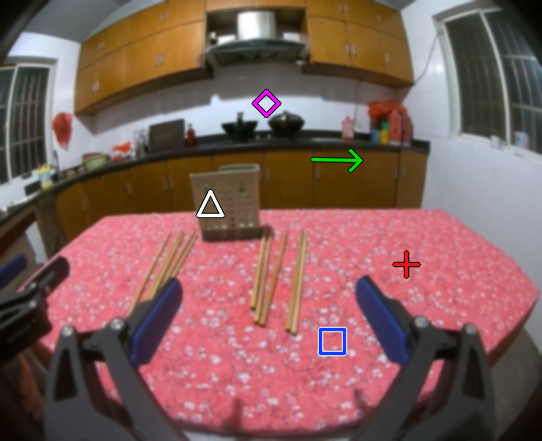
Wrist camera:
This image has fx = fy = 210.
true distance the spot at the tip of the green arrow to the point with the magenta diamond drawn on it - 105 centimeters
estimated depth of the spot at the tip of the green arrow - 150 centimeters
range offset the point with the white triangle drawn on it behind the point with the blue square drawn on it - 19 centimeters
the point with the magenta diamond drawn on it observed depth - 179 centimeters
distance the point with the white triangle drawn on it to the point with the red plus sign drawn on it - 39 centimeters
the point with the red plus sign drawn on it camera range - 31 centimeters
